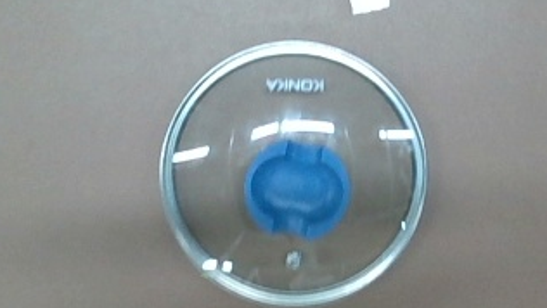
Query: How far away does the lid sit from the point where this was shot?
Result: 40.0cm.
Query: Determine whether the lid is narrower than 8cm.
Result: Nope.
